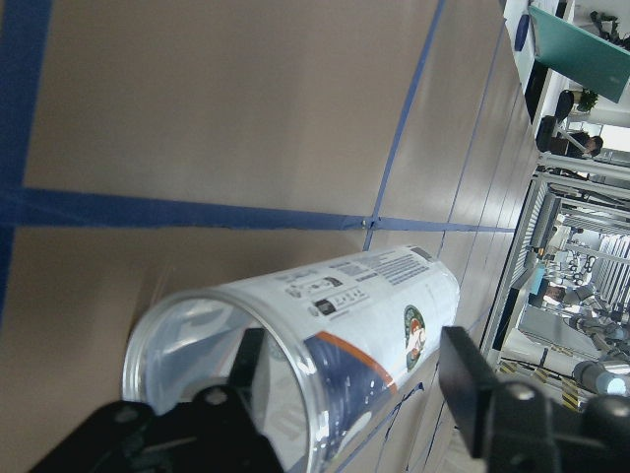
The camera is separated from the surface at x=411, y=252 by 26.5 cm.
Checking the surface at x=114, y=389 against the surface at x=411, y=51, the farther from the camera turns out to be the surface at x=411, y=51.
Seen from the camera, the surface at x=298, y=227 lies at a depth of 24.2 cm.
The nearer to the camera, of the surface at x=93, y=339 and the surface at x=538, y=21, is the surface at x=93, y=339.
